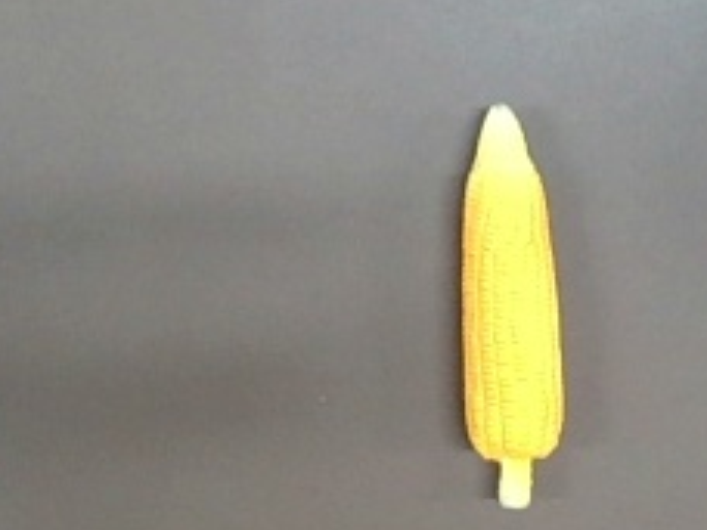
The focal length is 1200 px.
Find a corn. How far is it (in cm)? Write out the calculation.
Location: (513, 305)
Opposite edges: (513, 113), (513, 506)
Span in pixels = 506 - 113 = 393 px
True span ≈ 21.0 cm
Depth = focal length * true span / span in pixels = 1200 * 21.0 / 393 = 64.1 cm
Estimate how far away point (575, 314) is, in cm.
64.6
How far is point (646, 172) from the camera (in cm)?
63.4
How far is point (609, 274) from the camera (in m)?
0.64
